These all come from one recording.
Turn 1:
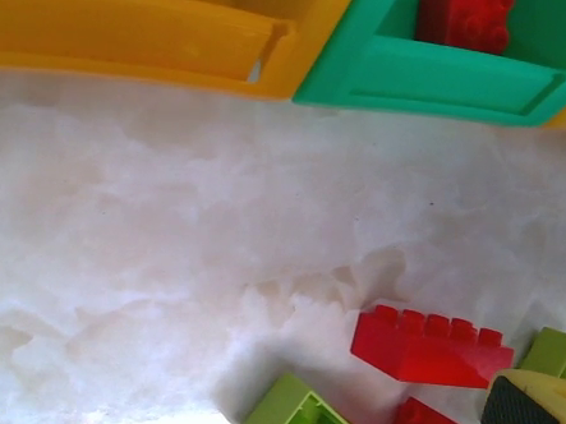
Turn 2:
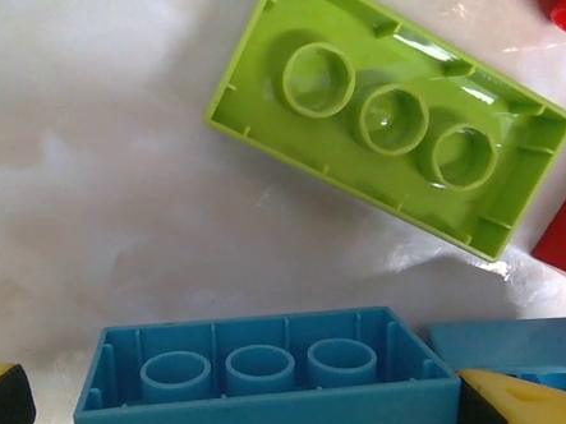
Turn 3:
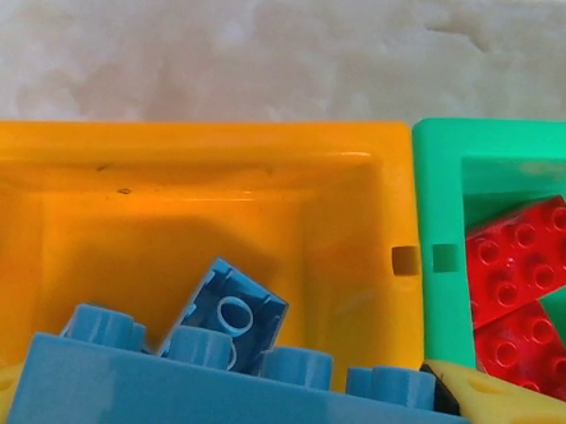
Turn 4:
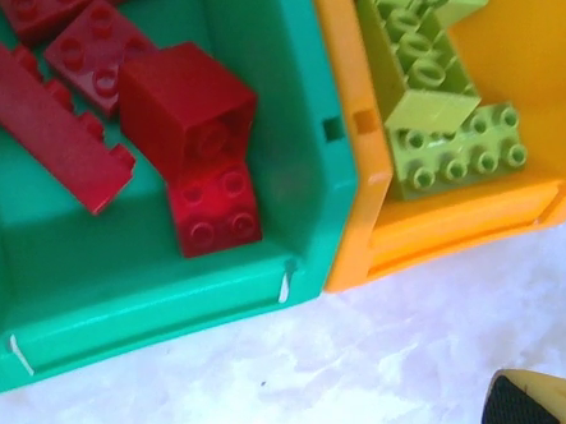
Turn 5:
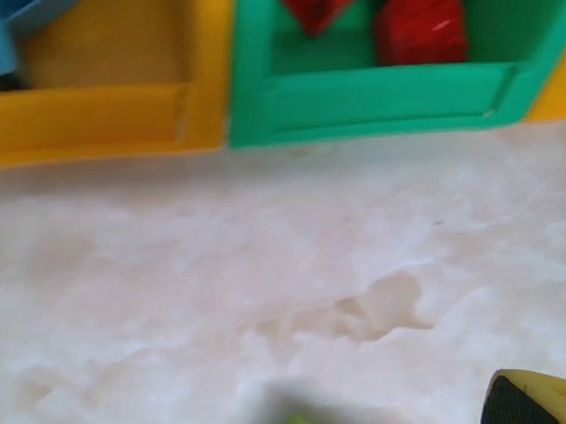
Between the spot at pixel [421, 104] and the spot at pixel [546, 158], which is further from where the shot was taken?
Between the spot at pixel [546, 158] and the spot at pixel [421, 104], the greater distance from the camera belongs to the spot at pixel [546, 158].
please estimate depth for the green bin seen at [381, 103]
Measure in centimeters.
The picture puts the green bin seen at [381, 103] at a depth of 19cm.
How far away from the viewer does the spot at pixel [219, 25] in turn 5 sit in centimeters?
Seen from the camera, the spot at pixel [219, 25] in turn 5 lies at a depth of 15cm.
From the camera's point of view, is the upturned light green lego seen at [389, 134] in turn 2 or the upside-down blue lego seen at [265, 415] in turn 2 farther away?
Out of the upside-down blue lego seen at [265, 415] in turn 2 and the upturned light green lego seen at [389, 134] in turn 2, the one further from the camera is the upturned light green lego.
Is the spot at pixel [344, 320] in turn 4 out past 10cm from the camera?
yes
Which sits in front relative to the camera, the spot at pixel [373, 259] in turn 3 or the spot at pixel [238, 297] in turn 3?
The spot at pixel [373, 259] in turn 3 and the spot at pixel [238, 297] in turn 3 differ in depth, and the closer of them is the spot at pixel [373, 259] in turn 3.
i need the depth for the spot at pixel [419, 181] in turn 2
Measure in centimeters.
The spot at pixel [419, 181] in turn 2 sits 10cm from the camera.
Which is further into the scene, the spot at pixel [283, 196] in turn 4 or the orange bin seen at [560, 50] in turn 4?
Looking at the spot at pixel [283, 196] in turn 4 and the orange bin seen at [560, 50] in turn 4, the one further back is the orange bin seen at [560, 50] in turn 4.
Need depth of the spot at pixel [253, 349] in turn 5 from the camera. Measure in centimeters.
The camera is separated from the spot at pixel [253, 349] in turn 5 by 21cm.
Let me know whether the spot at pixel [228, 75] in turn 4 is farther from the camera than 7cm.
yes
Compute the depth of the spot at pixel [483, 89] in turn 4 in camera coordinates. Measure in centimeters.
The z-distance from the camera to the spot at pixel [483, 89] in turn 4 is 25cm.
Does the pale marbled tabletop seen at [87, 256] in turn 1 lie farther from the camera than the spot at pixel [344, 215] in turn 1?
no
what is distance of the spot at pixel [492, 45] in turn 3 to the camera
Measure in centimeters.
The scene depth at the spot at pixel [492, 45] in turn 3 is 23cm.
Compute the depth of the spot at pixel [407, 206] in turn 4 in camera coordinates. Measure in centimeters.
The scene depth at the spot at pixel [407, 206] in turn 4 is 20cm.
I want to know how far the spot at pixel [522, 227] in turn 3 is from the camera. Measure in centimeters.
The range from the camera to the spot at pixel [522, 227] in turn 3 is 19cm.
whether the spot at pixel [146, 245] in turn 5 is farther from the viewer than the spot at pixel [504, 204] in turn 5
no
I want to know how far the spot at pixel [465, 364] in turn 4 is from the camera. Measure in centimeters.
The camera's distance to the spot at pixel [465, 364] in turn 4 comes out to 25cm.
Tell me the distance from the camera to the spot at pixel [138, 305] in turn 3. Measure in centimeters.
The estimated depth of the spot at pixel [138, 305] in turn 3 from the camera is 18cm.
